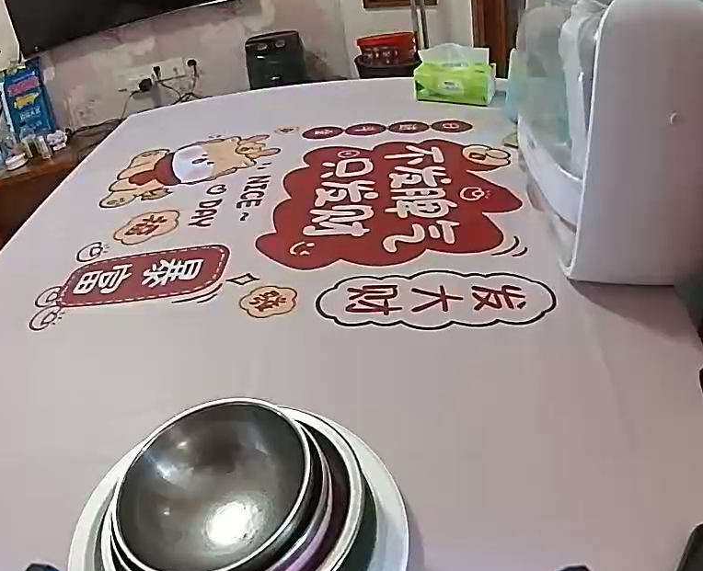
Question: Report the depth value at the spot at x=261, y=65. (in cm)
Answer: About 208.9 cm.

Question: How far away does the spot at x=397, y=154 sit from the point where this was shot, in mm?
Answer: About 801 mm.

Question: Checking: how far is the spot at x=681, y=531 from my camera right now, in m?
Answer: About 0.310 m.

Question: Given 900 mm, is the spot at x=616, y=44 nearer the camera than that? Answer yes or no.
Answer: Yes.

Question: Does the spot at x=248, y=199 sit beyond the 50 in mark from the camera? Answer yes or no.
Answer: No.

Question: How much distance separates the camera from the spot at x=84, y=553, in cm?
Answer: About 31.7 cm.

